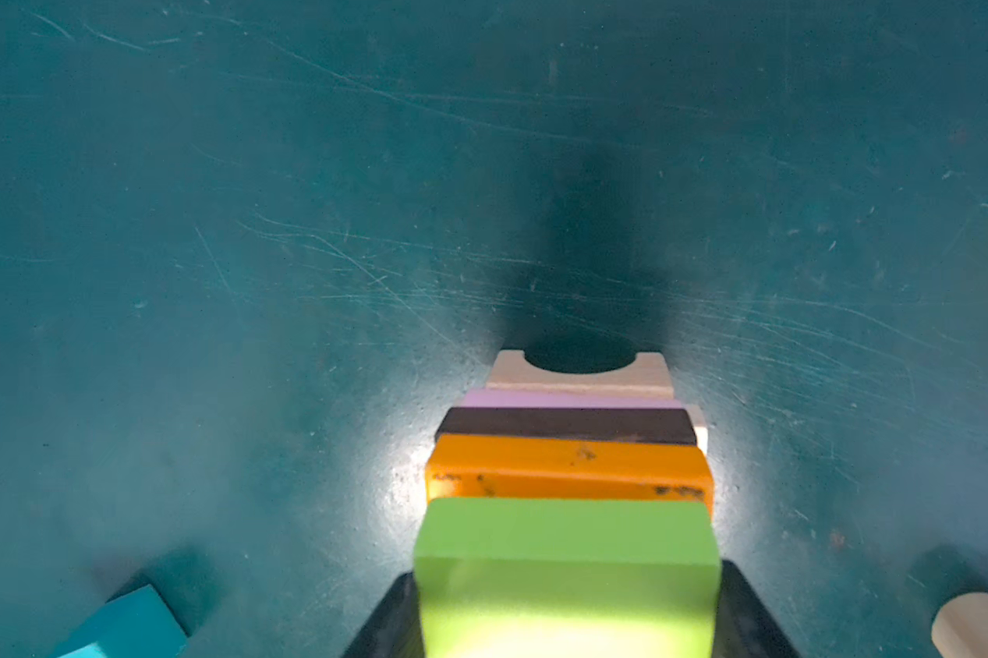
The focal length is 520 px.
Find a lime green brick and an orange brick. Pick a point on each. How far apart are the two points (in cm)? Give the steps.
Lime green brick: at (554, 584), depth: about 9.0 cm
Orange brick: at (476, 467), depth: about 10.5 cm
Difference in the image plane: about 2.1 cm
Depth difference = 10.5 - 9.0 = 1.5 cm
Straight-line distance = sqrt(difference in the image plane^2 + depth difference^2) = sqrt(2.1^2 + 1.5^2) = 2.6 cm
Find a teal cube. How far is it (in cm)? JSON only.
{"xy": [118, 652], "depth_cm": 21.0}
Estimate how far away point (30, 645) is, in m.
0.25
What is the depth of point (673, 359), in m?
0.19
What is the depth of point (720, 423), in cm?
19.1
